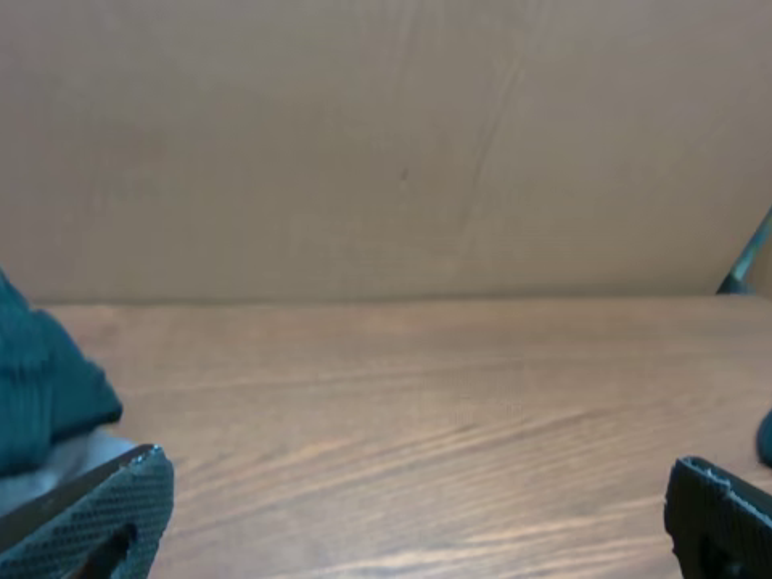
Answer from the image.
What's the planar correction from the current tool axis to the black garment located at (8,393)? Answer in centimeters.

22.7 cm left / 10.3 cm down

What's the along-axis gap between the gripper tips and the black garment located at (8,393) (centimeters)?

Approximately 15.8 cm

